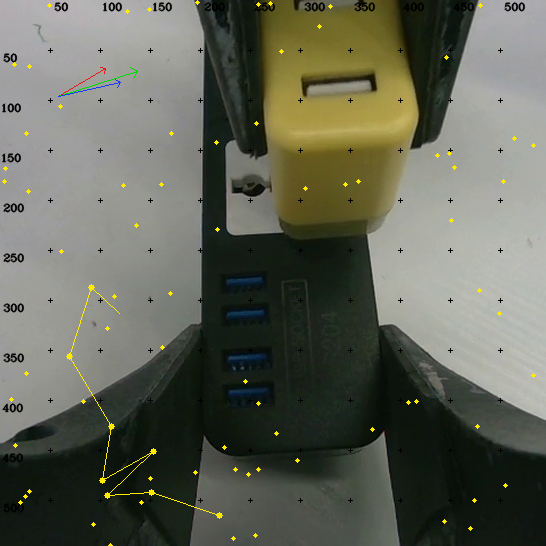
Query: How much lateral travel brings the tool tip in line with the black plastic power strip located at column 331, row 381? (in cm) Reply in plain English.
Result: 0.9 cm to the right, more or less.
